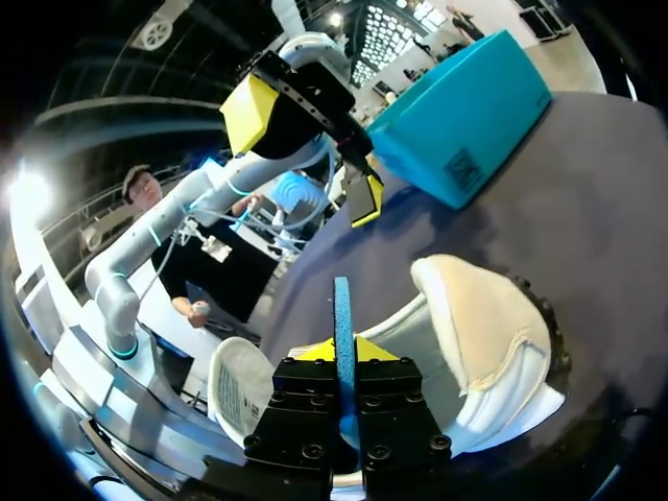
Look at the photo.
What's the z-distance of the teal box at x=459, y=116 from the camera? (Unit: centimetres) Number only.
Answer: 19.7
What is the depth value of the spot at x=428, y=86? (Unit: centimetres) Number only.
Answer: 44.7
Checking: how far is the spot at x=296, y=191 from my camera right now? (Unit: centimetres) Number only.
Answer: 302.6
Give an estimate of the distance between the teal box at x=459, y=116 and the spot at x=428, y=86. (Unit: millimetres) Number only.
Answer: 409
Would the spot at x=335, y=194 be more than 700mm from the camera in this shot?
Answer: Yes
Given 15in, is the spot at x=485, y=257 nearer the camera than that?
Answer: Yes
